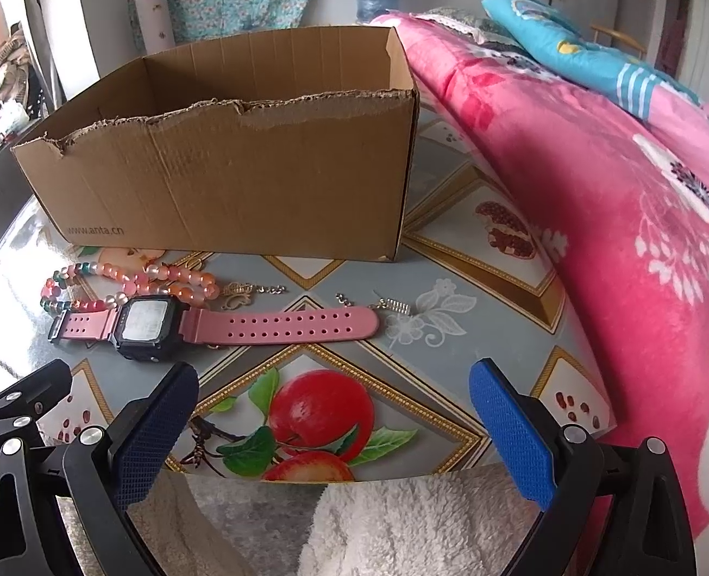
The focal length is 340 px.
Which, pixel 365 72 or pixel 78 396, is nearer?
pixel 78 396

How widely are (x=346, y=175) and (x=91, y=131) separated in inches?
4.97

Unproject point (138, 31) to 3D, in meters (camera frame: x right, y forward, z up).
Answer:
(-1.225, 1.206, 1.484)

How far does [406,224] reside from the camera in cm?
18.4

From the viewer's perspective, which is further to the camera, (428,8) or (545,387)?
(428,8)

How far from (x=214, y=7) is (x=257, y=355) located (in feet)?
7.094

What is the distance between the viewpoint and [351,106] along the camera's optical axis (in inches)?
4.21

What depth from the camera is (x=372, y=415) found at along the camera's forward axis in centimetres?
11.8

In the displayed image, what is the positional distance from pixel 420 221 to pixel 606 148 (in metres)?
0.208

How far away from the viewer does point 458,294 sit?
0.153 meters

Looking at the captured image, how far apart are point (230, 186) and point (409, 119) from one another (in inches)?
3.17

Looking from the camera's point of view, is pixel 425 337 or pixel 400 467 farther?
pixel 425 337

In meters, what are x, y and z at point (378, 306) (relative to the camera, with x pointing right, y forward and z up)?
(0.011, 0.149, -0.008)

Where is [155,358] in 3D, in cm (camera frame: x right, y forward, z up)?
(-8.7, 12.7, -3.2)

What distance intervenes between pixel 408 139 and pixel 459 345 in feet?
0.280

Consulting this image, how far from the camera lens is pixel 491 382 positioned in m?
0.096

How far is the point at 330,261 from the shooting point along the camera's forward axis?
0.167 meters

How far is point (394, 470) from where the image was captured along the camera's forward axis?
0.106 m

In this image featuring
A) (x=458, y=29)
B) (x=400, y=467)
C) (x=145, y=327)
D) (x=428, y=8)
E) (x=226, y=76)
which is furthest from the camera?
(x=428, y=8)

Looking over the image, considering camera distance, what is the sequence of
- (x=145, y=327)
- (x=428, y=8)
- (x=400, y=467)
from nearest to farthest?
(x=400, y=467) < (x=145, y=327) < (x=428, y=8)

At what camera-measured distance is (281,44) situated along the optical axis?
0.269m

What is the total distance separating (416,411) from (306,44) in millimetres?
334

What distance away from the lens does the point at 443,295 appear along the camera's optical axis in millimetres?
153
